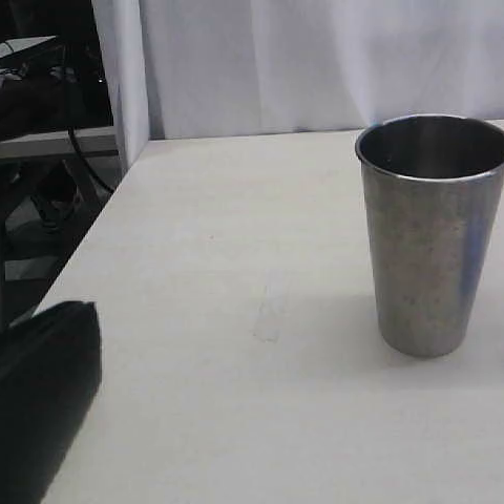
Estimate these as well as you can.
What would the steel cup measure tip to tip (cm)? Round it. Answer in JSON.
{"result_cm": 15}
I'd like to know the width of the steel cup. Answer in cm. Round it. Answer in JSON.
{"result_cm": 7}
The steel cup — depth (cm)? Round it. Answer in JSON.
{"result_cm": 28}
